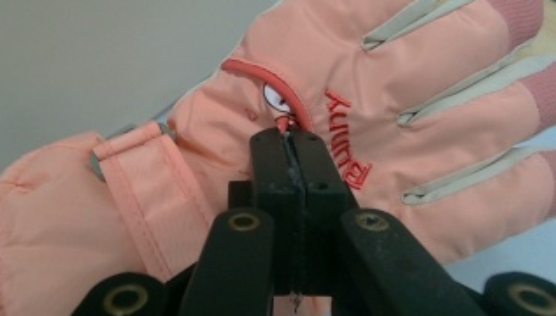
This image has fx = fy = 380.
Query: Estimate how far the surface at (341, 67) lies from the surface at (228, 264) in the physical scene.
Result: 8.5 cm
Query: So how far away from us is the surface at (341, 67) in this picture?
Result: 12.6 cm
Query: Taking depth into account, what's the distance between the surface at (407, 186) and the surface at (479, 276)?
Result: 7.4 cm
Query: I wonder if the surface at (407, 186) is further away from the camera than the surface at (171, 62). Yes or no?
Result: no
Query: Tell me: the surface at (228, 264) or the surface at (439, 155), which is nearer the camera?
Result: the surface at (228, 264)
